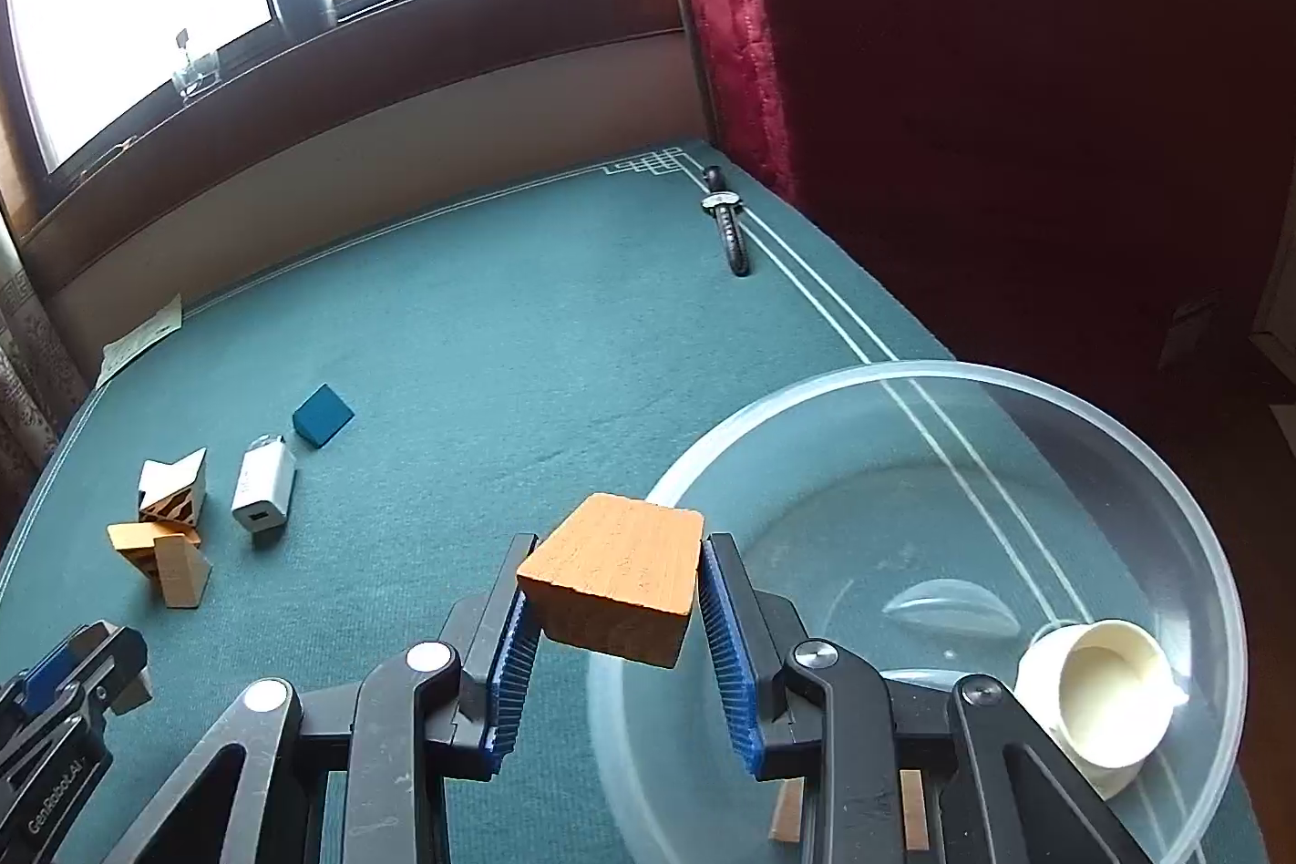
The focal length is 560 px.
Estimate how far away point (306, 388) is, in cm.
33.9
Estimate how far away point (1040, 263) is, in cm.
47.6
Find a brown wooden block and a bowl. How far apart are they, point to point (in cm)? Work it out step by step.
Brown wooden block: at (612, 582), depth ≈ 9.6 cm
Bowl: at (935, 512), depth ≈ 19.4 cm
Difference in the image plane ≈ 12.3 cm
Depth difference = 19.4 − 9.6 = 9.8 cm
Distance = √(difference in the image plane² + depth difference²) = √(12.3² + 9.8²) = 15.7 cm
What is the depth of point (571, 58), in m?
0.530
